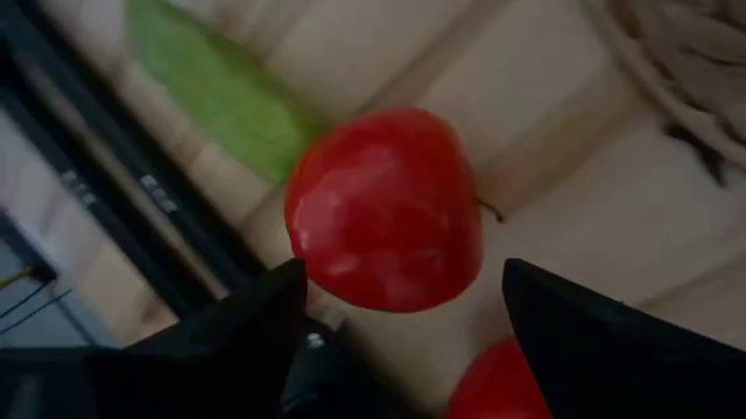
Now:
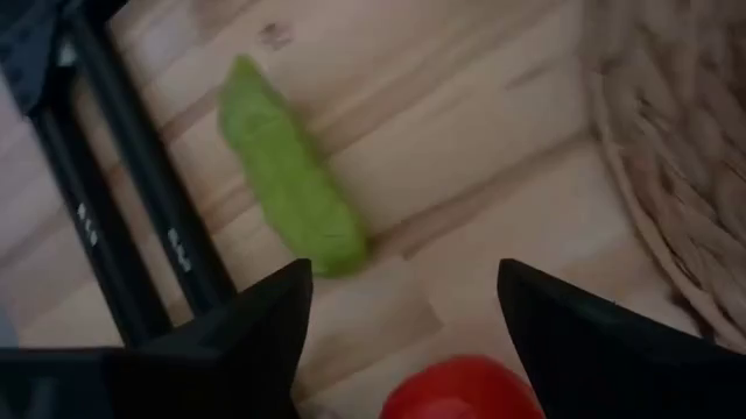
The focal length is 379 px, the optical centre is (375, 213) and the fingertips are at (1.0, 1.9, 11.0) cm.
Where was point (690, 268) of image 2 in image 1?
[685, 87]
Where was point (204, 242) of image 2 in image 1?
[180, 179]
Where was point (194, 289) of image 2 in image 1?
[183, 226]
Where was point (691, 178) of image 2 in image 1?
out of view
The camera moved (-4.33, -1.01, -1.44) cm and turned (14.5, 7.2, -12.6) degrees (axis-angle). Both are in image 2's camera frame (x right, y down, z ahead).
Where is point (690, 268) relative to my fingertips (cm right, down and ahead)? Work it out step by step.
Match in image 1: (685, 87)
Lens distortion: small
Without the rotation = (685, 87) rotated by (-14.5, -7.2, 12.6) degrees = (613, 250)
Shift in x = 613 - 690 = -77 px
Pixels from centre = 613 - 375 = 238 px
Depth = (focal length × move right - pixels from centre × move ahead) / shift = (379 × (-4.33) - 238 × (-1.44)) / (-77) = (-1641.07 - (-342.72)) / (-77) = -1298.35 / (-77) = 16.9 cm
Right of the camera ≈ 14.3 cm
Down from the camera ≈ 2.5 cm
Offset = (right, down, depth) - fingertips = (14.3, 2.5, 16.9) - (1.0, 1.9, 11.0) = (13.3, 0.6, 5.9) cm
Between the fingers? no
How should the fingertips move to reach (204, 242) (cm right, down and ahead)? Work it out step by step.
Match in image 1: (180, 179)
Lens distortion: small
Without the rotation = (180, 179) rotated by (-14.5, -7.2, 12.6) degrees = (119, 225)
Shift in x = 119 - 204 = -85 px
Pixels from centre = 119 - 375 = -256 px
Depth = (focal length × move right - pixels from centre × move ahead) / shift = (379 × (-4.33) - (-256) × (-1.44)) / (-85) = (-1641.07 - 368.64) / (-85) = -2009.71 / (-85) = 23.6 cm
Right of the camera = (x - centre x) × depth / focal length = (204 - 375) × 23.6 / 379 = -10.6 cm
Down from the camera = (y - centre y) × depth / focal length = (242 - 213) × 23.6 / 379 = 1.8 cm
Offset = (right, down, depth) - fingertips = (-10.6, 1.8, 23.6) - (1.0, 1.9, 11.0) = (-11.6, -0.1, 12.6) cm
Between the fingers? no
